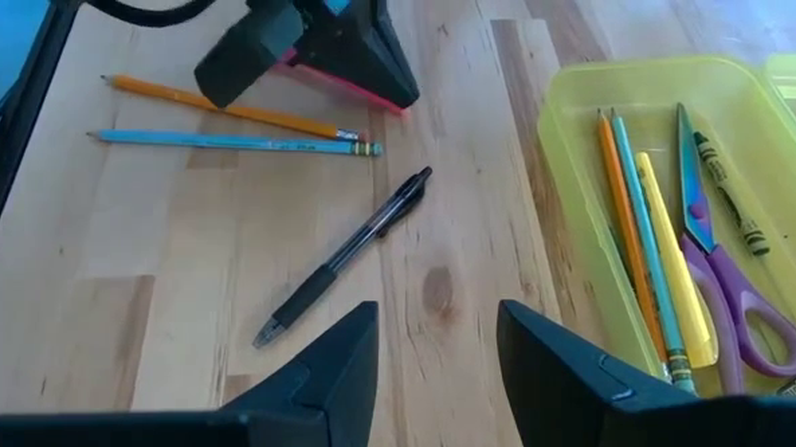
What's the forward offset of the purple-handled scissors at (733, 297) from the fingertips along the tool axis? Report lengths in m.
I'd say 0.110m.
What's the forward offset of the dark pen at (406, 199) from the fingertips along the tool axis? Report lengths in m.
I'd say 0.156m.
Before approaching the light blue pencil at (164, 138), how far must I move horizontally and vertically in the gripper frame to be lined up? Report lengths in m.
Move 0.159m left and 0.021m up.
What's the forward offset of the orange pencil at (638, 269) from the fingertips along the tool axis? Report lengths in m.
I'd say 0.121m.
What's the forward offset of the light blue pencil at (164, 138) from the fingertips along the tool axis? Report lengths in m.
I'd say 0.185m.
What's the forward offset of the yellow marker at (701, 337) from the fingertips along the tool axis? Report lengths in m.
I'd say 0.083m.
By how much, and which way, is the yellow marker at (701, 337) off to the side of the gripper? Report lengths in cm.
Estimate: 13.5cm right.
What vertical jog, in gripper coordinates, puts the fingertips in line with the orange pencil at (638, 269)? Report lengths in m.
It's 0.041m down in the gripper's frame.
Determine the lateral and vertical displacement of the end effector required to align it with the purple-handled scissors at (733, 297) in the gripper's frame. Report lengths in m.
Move the gripper 0.168m right and 0.052m down.
